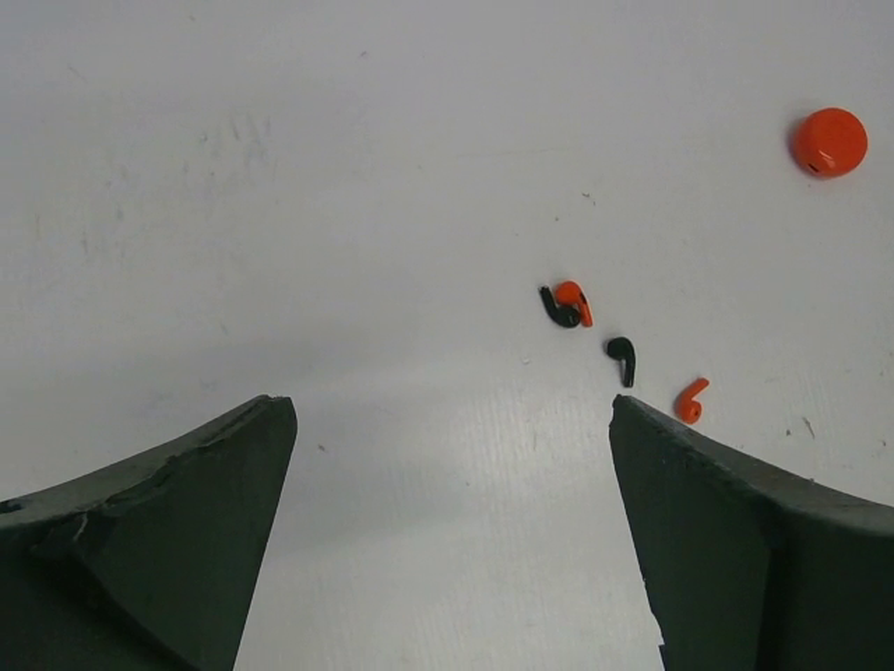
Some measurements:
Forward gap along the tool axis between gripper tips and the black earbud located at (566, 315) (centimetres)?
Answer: 15.4
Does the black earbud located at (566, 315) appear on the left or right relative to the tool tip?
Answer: right
